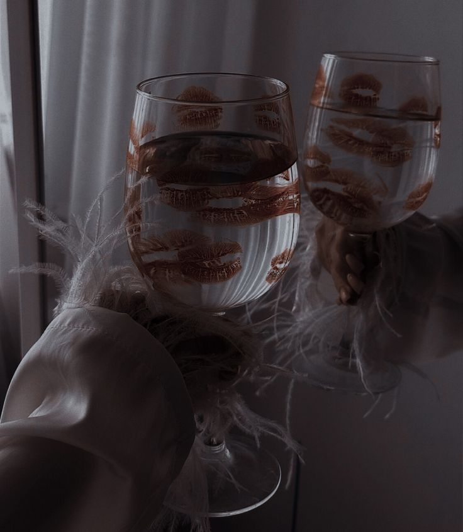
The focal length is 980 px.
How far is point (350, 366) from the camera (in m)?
0.646
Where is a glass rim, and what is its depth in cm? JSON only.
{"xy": [212, 103], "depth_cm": 40.0}
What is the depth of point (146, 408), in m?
0.398
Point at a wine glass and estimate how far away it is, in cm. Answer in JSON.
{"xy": [216, 221], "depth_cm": 41.0}
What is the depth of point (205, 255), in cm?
41.5
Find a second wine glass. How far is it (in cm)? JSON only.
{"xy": [368, 165], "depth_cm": 54.5}
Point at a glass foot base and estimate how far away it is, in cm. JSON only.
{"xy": [237, 476], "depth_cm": 51.6}
